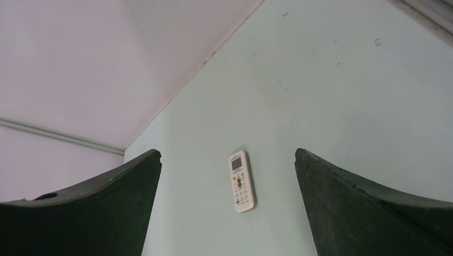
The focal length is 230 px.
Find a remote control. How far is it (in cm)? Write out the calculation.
Location: (241, 181)
Endpoints: (237, 153), (245, 210)
Apparent size = √((245 - 237)² + (210 - 153)²) = 58 px
Physical size ≈ 13.1 cm
Distance = focal length · physical size / apparent size = 230 · 13.1 / 58 = 51.9 cm
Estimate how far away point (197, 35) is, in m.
0.764
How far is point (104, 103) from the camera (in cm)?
92.6
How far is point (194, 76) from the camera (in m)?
0.859
